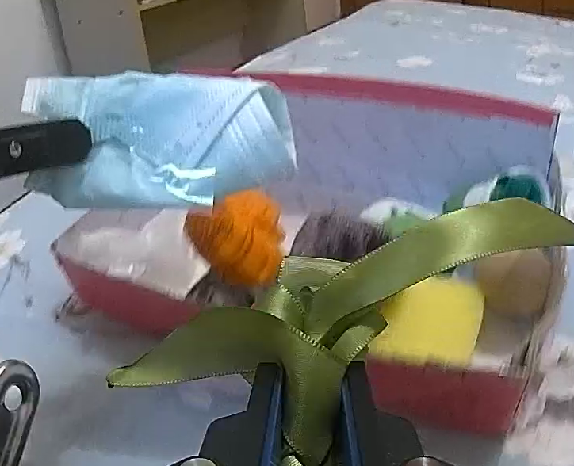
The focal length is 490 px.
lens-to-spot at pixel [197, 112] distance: 7.5 inches
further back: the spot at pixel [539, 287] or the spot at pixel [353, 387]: the spot at pixel [539, 287]
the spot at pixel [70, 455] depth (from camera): 8.6 inches
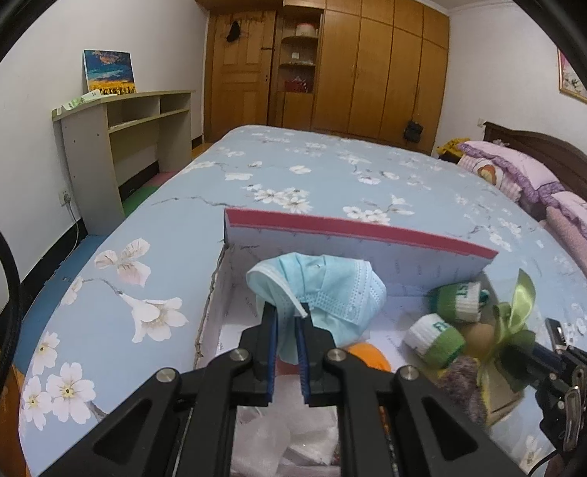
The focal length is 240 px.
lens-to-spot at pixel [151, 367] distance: 5.7 inches
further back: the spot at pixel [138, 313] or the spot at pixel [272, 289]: the spot at pixel [138, 313]
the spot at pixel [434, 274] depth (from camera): 8.5 inches
